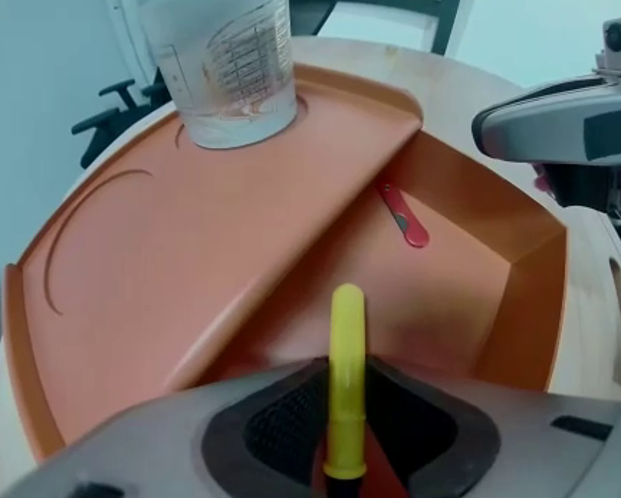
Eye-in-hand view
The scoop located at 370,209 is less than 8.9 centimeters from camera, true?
not visible
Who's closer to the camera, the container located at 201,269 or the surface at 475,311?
the container located at 201,269
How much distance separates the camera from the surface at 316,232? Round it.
around 8 centimeters
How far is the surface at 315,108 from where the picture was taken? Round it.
around 12 centimeters
